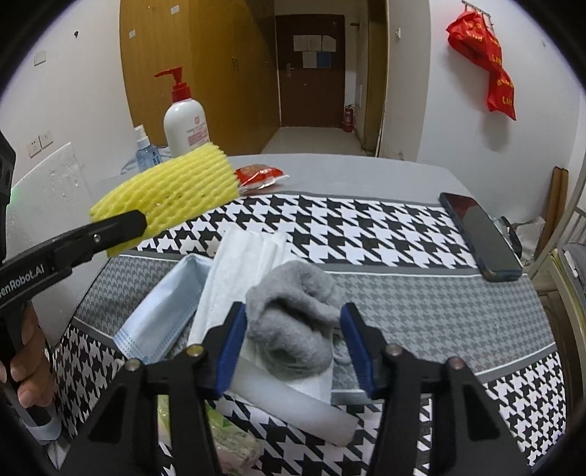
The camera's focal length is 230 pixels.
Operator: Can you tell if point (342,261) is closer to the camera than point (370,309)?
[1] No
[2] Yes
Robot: [1] No
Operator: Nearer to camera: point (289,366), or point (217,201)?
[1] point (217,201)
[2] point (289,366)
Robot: [2] point (289,366)
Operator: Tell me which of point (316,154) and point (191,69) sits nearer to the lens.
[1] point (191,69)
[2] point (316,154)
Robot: [2] point (316,154)
